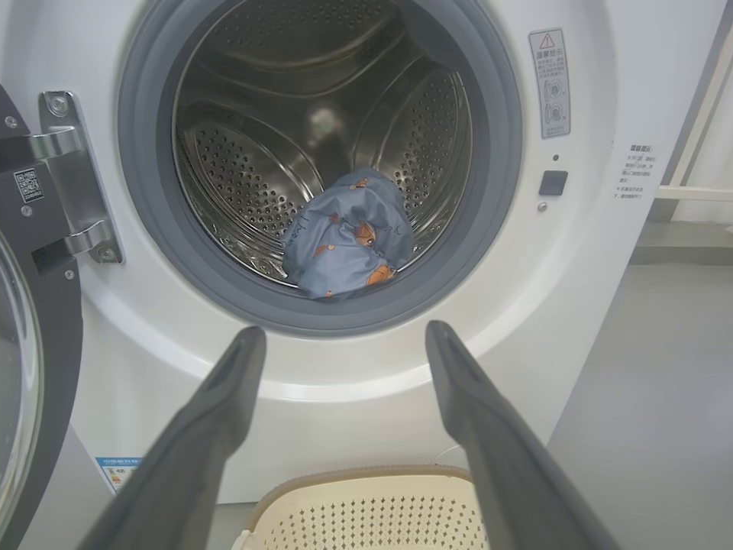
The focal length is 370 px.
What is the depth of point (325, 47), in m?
0.562
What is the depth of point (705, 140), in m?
1.297
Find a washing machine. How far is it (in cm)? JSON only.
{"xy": [109, 138], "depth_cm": 28.3}
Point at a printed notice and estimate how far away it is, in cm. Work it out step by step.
Pixel: (547, 44)
Edge pixels: (545, 30), (559, 135)
Span in the image = √((559 − 545)² + (135 − 30)²) = 106 px
Physical span ≈ 8.0 cm
Distance from the camera = focal length × physical span / span in the image = 370 × 8.0 / 106 = 27.9 cm
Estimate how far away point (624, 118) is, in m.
0.290
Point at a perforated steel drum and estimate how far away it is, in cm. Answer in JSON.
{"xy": [316, 100], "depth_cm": 60.1}
